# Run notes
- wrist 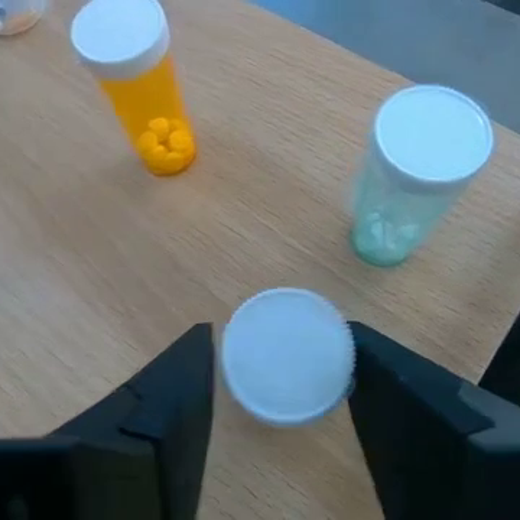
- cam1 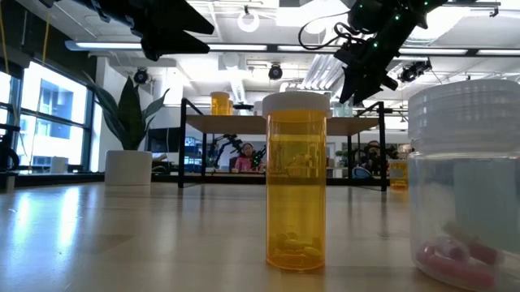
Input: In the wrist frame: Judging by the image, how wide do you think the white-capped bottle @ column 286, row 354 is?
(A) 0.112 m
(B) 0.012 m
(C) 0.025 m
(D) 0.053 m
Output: C
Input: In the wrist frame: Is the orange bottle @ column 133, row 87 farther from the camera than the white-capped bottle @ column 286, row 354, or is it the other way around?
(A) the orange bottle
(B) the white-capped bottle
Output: A
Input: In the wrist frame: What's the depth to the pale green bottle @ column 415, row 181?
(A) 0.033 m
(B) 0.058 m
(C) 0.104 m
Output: C
